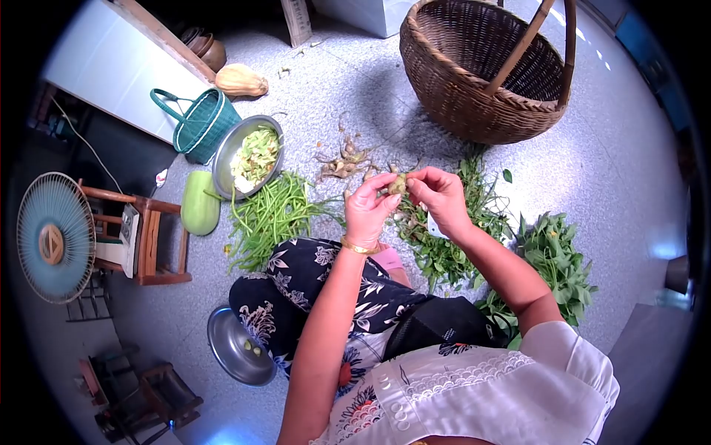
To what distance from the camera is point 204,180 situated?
2.283 ft

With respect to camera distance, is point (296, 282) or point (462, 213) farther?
point (296, 282)

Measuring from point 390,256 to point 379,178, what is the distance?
15.20 inches

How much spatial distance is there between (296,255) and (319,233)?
0.380m

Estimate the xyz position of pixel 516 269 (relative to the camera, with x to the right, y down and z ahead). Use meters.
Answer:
(0.234, 0.062, 0.270)

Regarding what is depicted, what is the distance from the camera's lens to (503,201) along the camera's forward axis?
64.8 cm

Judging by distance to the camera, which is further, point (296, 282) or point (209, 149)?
point (209, 149)

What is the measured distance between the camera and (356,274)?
1.112 ft

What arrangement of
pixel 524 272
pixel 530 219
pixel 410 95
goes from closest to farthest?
pixel 524 272, pixel 530 219, pixel 410 95

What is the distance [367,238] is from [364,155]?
1.599 feet

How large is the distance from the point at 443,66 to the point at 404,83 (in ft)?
1.424

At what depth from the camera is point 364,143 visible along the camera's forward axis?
75.1 centimetres

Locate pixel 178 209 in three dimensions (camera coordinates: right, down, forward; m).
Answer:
(-0.757, -0.071, 0.737)

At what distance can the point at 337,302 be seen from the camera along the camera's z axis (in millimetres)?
316

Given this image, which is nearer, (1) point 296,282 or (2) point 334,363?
(2) point 334,363

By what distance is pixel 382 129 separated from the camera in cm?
74.1

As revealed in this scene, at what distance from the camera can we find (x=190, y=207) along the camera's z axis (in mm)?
660

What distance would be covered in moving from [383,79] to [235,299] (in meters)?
0.878

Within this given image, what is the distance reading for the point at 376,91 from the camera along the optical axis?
758 millimetres

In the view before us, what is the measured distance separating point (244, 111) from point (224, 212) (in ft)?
1.554

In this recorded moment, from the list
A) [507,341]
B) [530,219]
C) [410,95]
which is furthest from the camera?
[410,95]

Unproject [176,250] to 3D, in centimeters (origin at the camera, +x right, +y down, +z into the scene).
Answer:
(-88.2, 11.6, 84.4)

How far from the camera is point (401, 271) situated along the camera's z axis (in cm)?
65.0
